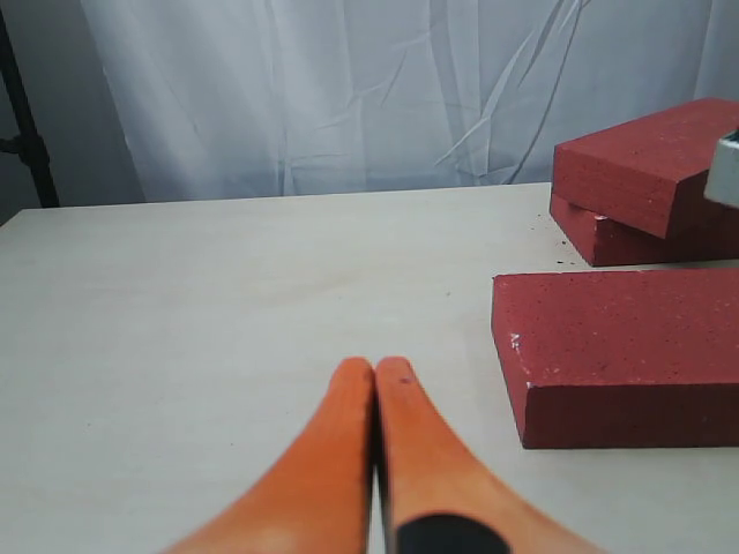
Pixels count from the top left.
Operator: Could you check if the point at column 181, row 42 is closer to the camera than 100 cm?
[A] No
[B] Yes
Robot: [B]
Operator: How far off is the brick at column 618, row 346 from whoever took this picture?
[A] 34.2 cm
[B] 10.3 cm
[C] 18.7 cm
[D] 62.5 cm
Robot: [A]
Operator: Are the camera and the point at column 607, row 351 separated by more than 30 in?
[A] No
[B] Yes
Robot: [A]
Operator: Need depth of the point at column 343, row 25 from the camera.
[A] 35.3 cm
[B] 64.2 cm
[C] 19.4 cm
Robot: [B]
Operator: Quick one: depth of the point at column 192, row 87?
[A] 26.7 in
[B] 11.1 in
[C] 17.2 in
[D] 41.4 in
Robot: [A]
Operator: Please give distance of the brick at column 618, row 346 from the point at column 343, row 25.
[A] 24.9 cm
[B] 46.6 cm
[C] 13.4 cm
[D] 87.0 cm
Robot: [B]
